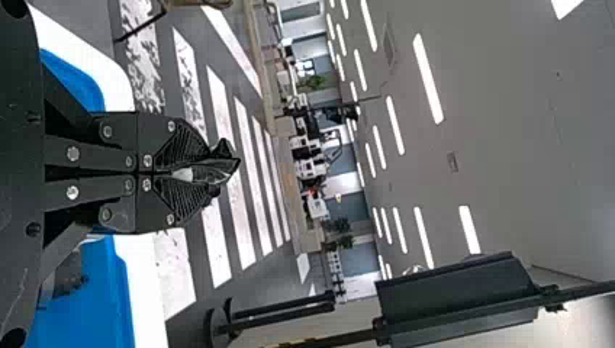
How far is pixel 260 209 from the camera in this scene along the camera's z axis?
4327mm

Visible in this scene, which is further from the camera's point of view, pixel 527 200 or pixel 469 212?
pixel 469 212

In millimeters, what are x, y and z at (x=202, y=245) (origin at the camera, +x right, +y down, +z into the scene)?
(-789, 549, 2334)

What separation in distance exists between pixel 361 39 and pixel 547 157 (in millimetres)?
6068

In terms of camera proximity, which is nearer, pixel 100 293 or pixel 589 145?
pixel 100 293

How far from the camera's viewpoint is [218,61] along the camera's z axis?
160.28 inches

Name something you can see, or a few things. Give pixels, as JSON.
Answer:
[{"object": "packet", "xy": [226, 168]}]

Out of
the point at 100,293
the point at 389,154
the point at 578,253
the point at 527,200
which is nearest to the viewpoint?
the point at 100,293

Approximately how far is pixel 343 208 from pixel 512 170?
8.83m

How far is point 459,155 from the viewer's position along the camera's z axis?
148.73 inches

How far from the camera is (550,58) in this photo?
6.799 ft

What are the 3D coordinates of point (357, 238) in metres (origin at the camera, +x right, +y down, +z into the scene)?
(1.774, 2.389, 11.308)

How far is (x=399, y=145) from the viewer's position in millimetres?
6326

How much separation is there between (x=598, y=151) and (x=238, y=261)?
2.85 m

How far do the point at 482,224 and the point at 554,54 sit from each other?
206.9cm

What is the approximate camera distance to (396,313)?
1.47 m

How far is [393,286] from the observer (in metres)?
1.54

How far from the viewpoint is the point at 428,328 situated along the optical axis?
1.43m
